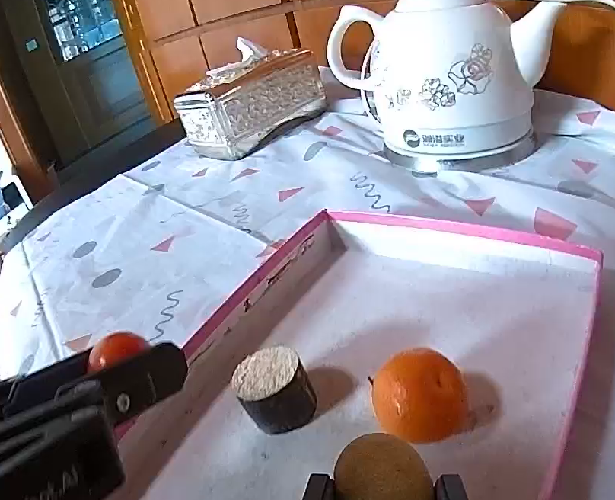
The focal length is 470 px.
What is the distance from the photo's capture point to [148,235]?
0.47 metres

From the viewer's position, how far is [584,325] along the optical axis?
0.697ft

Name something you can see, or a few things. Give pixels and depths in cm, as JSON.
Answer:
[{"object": "white kettle", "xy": [455, 75], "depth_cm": 35.5}, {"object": "tray", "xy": [470, 231], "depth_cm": 27.0}, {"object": "tissue box", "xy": [251, 113], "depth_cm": 57.3}, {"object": "small tan round fruit", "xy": [384, 495], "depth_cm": 9.8}, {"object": "short wood-like cylinder", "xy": [274, 389], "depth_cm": 20.0}]

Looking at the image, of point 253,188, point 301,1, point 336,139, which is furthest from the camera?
point 301,1

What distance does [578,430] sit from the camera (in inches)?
6.59

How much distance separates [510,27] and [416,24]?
81 millimetres

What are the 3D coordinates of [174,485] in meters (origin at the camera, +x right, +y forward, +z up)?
(-0.069, 0.201, -0.109)

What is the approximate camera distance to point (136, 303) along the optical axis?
14.13 inches

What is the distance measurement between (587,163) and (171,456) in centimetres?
39.9

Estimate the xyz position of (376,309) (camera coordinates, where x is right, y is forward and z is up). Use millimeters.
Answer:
(40, 268, -34)

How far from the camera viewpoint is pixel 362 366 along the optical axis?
0.764 feet

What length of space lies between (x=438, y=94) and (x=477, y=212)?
11.2 cm

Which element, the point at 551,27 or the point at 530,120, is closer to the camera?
the point at 551,27

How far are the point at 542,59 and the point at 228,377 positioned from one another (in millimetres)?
358

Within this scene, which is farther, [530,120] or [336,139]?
[336,139]

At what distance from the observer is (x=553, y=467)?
0.13 m

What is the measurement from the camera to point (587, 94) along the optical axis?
0.41 meters

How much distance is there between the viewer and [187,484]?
7.87 inches
